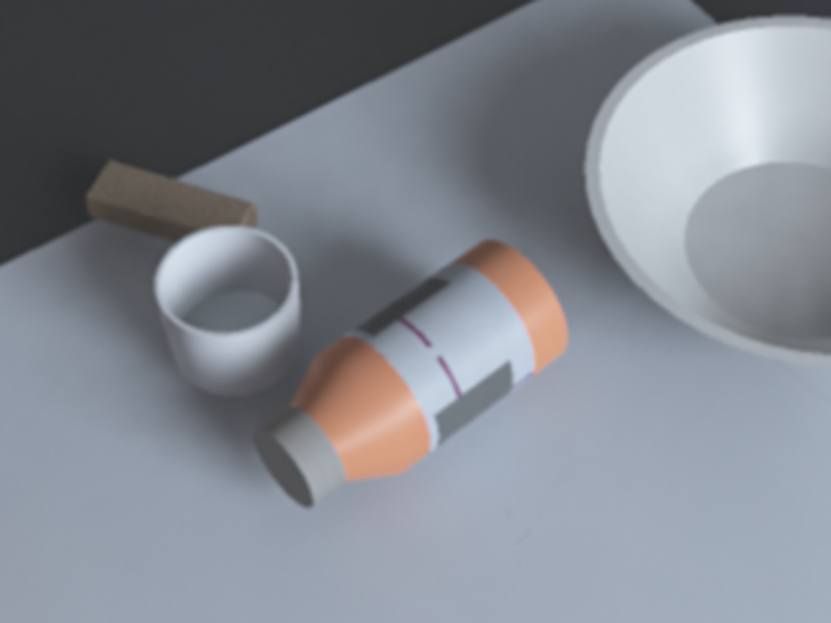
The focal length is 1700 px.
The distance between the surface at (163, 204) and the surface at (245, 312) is 53 mm.
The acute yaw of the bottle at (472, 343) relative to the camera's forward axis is 49°.
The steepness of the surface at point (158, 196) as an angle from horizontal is 0°.
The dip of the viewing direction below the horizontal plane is 53°.
